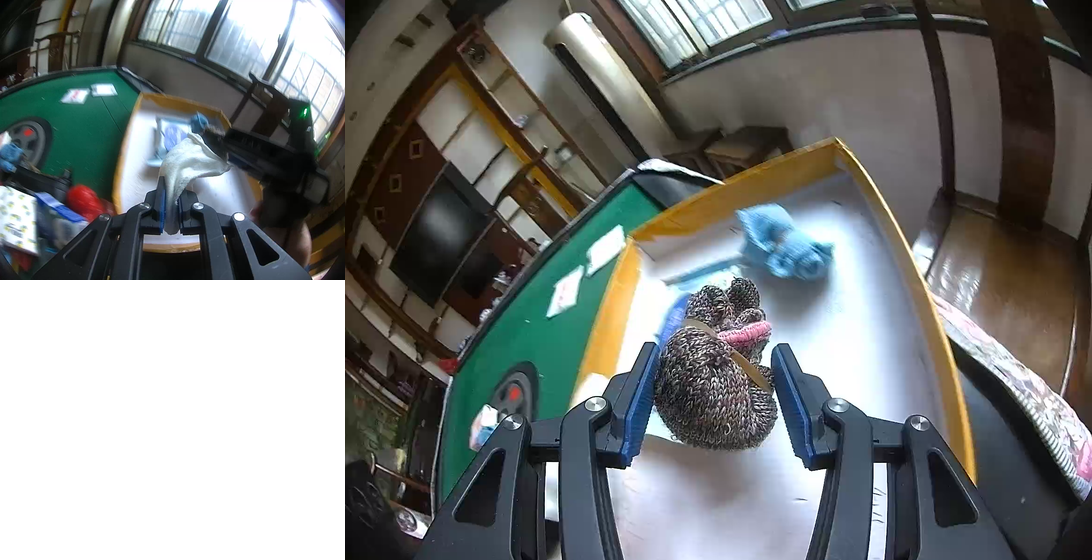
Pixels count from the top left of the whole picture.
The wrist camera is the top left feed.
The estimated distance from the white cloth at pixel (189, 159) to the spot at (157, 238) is 11.1 centimeters.
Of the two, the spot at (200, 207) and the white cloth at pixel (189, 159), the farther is the white cloth at pixel (189, 159).
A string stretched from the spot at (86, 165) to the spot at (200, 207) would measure 18.7 centimeters.
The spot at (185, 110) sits 34.8 centimeters from the camera.
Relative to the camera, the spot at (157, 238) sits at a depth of 13.7 centimeters.
